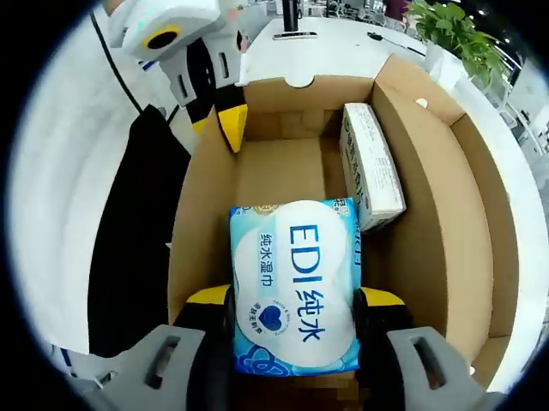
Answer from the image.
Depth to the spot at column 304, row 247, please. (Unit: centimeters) Around 10.9 centimeters.
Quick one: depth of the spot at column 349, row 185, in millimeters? About 170 millimeters.
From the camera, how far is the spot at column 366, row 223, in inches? Around 5.0 inches.
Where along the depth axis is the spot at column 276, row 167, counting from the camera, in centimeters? About 20.3 centimeters from the camera.
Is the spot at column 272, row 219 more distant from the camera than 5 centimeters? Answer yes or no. Yes.
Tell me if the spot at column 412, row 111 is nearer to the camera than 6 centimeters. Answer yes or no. No.
